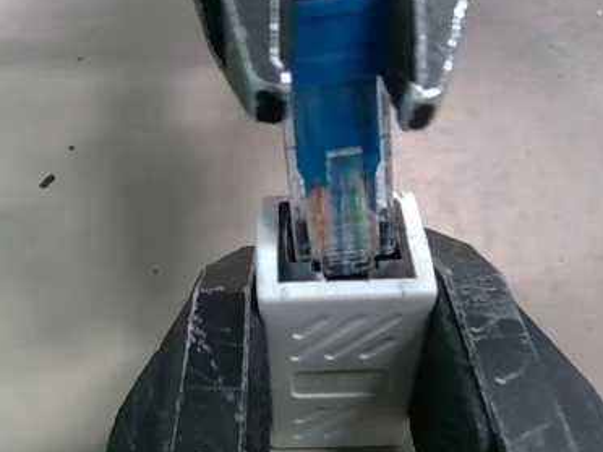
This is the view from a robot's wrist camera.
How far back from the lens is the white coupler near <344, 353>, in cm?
7.8 centimetres

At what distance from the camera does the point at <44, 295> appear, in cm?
10.7 centimetres

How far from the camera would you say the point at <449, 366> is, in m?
0.069 metres

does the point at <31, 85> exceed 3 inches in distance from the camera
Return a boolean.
True

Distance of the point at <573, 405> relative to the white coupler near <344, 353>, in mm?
26 millimetres

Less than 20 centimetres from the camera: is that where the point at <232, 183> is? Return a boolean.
True

